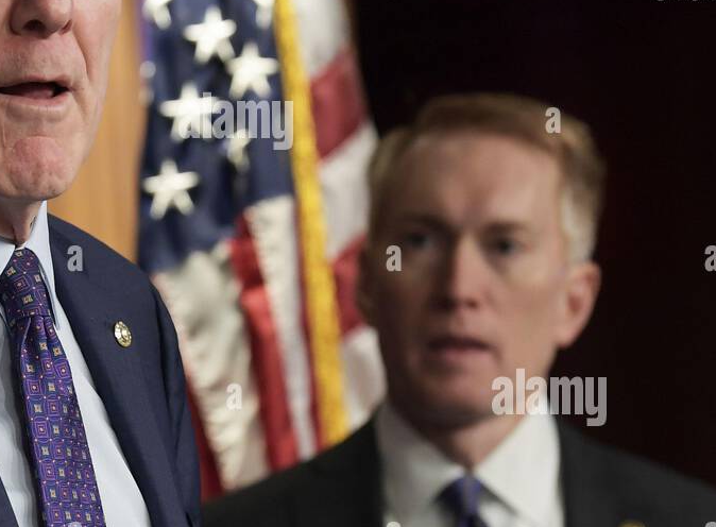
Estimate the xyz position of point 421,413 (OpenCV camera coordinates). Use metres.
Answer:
(0.13, 0.30, 3.39)

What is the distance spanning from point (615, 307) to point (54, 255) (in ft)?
8.46

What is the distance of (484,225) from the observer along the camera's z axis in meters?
3.33

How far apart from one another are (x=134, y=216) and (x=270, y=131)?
0.36 metres

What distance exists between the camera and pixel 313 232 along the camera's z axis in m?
3.68

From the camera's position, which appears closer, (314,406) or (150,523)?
(150,523)

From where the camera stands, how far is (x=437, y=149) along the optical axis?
349 cm

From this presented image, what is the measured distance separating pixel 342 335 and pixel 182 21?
0.77 m

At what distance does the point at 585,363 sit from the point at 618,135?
24.5 inches

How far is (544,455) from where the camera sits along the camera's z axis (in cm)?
332

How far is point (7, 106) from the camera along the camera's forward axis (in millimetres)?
1957

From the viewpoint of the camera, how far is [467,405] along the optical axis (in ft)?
11.0

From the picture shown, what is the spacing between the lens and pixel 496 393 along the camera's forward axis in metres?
3.34

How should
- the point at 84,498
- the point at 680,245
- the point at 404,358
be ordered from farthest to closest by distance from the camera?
1. the point at 680,245
2. the point at 404,358
3. the point at 84,498

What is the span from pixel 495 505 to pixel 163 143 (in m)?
1.06

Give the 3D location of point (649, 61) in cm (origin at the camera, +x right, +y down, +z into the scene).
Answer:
(77, -54, 449)

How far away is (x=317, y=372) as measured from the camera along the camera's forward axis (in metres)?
3.68

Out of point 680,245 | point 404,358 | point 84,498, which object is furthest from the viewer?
point 680,245

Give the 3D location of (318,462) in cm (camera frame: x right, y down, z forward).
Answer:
(-8, 41, 350)

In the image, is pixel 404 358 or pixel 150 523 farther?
pixel 404 358

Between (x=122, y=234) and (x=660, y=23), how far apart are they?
1.67m

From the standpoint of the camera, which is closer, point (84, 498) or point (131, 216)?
point (84, 498)

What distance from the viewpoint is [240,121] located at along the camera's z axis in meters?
3.77
